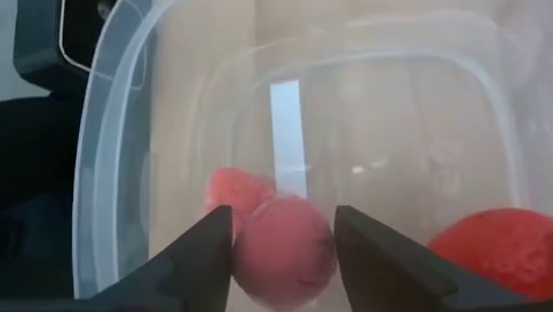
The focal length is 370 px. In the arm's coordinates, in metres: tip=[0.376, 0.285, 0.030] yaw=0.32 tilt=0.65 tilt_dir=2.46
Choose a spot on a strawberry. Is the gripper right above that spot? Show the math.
Strawberry: at (514, 249)
Spot straight below the gripper: (289, 216)
Gap right in the image ≈ 0.055 m
Gap up in the image ≈ -0.008 m
Image right, in the arm's axes = (cos(yaw), sin(yaw)) = (cos(0.32), sin(0.32)) = (0.949, 0.315)
Image up, in the arm's axes = (-sin(yaw), cos(yaw)) = (-0.315, 0.949)
Move = gap right × image right + gap up × image up = 0.055 × (0.949, 0.315) + (-0.008) × (-0.315, 0.949) = (0.055, 0.010) m
Target = tip + move = (0.376, 0.285) + (0.055, 0.010) = (0.431, 0.295) m
Length of the move = √(0.055² + 0.010²) = 0.056 m
Lined up (within 0.02 m)? 0.056 ≥ 0.02, so no
